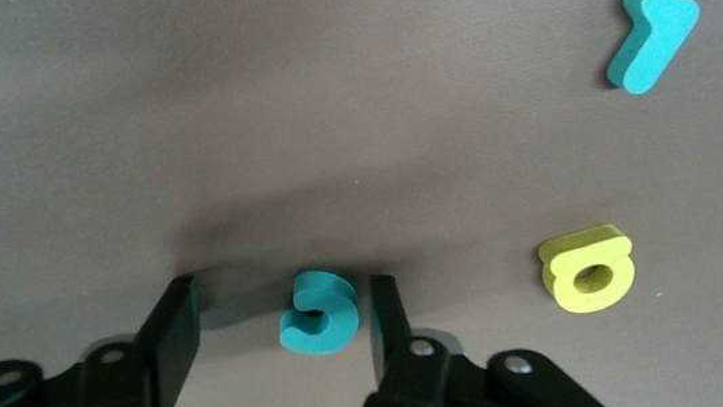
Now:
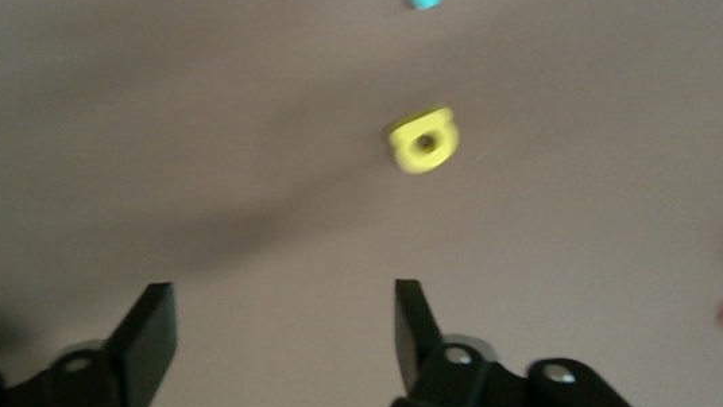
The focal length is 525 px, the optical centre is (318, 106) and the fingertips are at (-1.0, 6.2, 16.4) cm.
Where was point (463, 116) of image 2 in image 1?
[650, 241]
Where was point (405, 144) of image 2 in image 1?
[568, 273]
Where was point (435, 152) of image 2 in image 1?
[605, 289]
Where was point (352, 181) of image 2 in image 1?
[485, 308]
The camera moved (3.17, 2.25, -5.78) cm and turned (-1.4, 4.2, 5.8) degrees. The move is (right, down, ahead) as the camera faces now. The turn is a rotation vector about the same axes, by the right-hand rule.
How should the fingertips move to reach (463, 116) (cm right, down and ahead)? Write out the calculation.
In image 1: (650, 241)
Lens distortion: small
With the camera's turn undone = (650, 241) rotated by (1.4, -4.2, -5.8) degrees = (608, 191)
Shift in x = 608 - 463 = 145 px
Pixels from centre = 608 - 318 = 290 px
Depth = (focal length × move right - pixels from centre × move ahead) / shift = (525 × 3.17 - 290 × (-5.78)) / 145 = (1664.25 - (-1676.2)) / 145 = 3340.45 / 145 = 23.0 cm
Right of the camera = (x - centre x) × depth / focal length = (463 - 318) × 23.0 / 525 = 6.4 cm
Down from the camera = (y - centre y) × depth / focal length = (116 - 106) × 23.0 / 525 = 0.4 cm
From the fingertips = (right, down, depth) - fingertips = (6.4, 0.4, 23.0) - (-1.0, 6.2, 16.4) = (7.4, -5.8, 6.6) cm
Would closing now pinch that exact spot? no
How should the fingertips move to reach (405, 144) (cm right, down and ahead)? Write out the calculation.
In image 1: (568, 273)
Lens distortion: small
With the camera's turn undone = (568, 273) rotated by (1.4, -4.2, -5.8) degrees = (535, 231)
Shift in x = 535 - 405 = 130 px
Pixels from centre = 535 - 318 = 217 px
Depth = (focal length × move right - pixels from centre × move ahead) / shift = (525 × 3.17 - 217 × (-5.78)) / 130 = (1664.25 - (-1254.26)) / 130 = 2918.51 / 130 = 22.5 cm
Right of the camera = (x - centre x) × depth / focal length = (405 - 318) × 22.5 / 525 = 3.7 cm
Down from the camera = (y - centre y) × depth / focal length = (144 - 106) × 22.5 / 525 = 1.6 cm
From the fingertips = (right, down, depth) - fingertips = (3.7, 1.6, 22.5) - (-1.0, 6.2, 16.4) = (4.7, -4.6, 6.1) cm
Would closing now pinch that exact spot? no
